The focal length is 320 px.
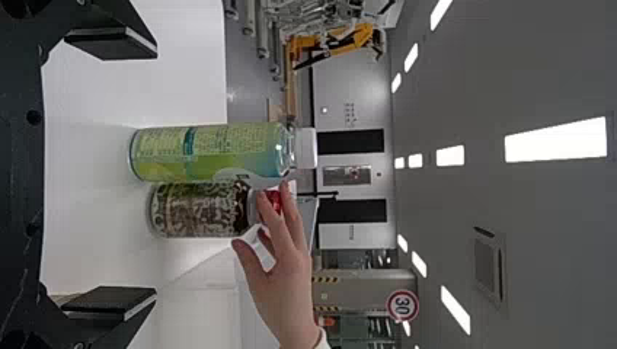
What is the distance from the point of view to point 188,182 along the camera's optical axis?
0.314 metres

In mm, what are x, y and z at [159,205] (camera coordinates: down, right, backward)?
(34, -152, -319)

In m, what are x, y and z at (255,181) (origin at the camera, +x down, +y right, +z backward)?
(0.008, -0.052, -0.306)

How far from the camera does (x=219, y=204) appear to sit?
1.011 ft

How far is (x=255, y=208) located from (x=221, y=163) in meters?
0.057

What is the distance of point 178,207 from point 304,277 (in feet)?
0.473

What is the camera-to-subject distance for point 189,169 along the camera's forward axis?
0.962 ft

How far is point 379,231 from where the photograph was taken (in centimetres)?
663.0

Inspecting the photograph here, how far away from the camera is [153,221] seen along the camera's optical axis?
32.3 cm

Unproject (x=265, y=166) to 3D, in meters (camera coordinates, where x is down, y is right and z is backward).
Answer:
(-0.006, -0.040, -0.288)

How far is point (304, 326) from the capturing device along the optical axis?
0.307 m

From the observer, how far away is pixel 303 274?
1.005 ft

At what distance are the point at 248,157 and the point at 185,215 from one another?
0.094 metres

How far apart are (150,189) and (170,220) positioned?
4.2cm

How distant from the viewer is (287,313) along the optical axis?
0.981 feet

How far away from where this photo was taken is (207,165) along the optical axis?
290 mm
